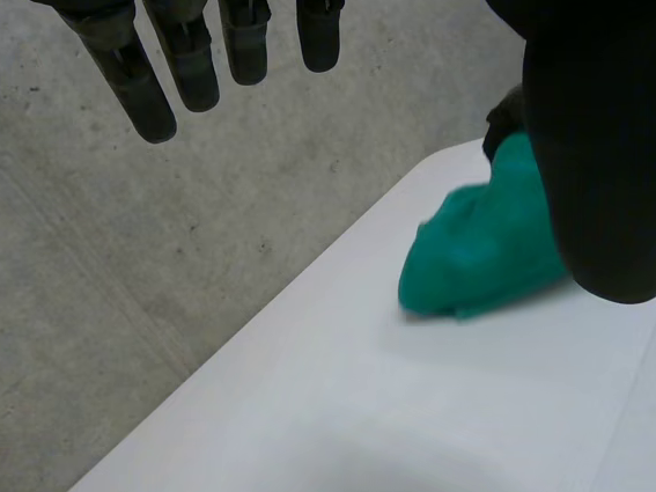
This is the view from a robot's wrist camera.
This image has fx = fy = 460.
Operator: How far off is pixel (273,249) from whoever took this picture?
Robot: 75.1 cm
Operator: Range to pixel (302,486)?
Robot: 34.5 cm
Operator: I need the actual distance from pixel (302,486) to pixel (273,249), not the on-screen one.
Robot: 44.8 cm
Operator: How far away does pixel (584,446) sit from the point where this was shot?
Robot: 25.4 cm
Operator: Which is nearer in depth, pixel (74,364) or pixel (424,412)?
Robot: Pixel (424,412)
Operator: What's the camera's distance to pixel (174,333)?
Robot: 65.2 cm
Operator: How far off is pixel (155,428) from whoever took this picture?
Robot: 57.2 cm
